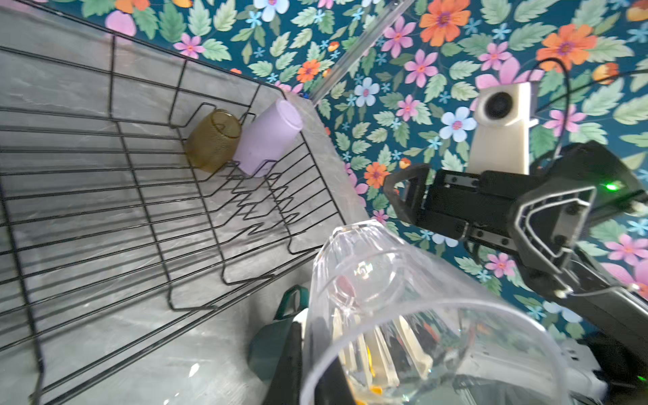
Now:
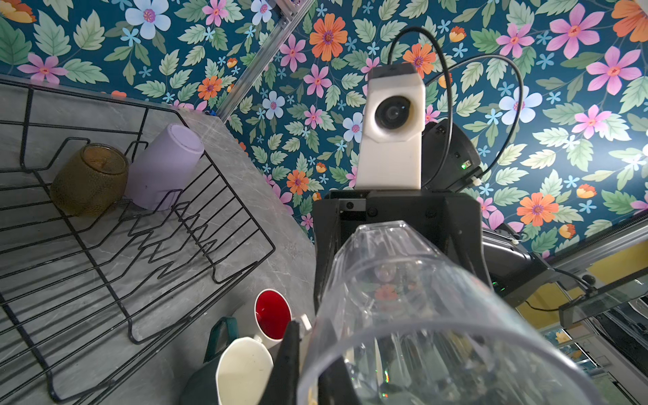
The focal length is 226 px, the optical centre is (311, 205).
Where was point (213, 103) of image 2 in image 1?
[308, 86]
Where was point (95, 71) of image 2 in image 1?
[223, 50]
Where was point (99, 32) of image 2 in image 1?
[232, 15]
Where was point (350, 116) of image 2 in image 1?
[453, 111]
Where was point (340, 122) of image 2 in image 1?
[439, 116]
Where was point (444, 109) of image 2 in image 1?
[593, 112]
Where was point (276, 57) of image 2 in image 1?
[379, 41]
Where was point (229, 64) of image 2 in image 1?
[330, 47]
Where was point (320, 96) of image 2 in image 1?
[420, 86]
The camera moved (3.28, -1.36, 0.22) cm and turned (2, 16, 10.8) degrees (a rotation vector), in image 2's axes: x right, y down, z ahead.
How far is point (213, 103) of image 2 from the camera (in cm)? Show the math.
Match in image 1: (308, 86)
Lens distortion: small, but non-square pixels can throw off triangulation
Depth by eye ≈ 79.9 cm
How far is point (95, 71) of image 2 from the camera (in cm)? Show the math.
Match in image 1: (223, 50)
Lens distortion: small, but non-square pixels can throw off triangulation
Depth by eye ≈ 47.3 cm
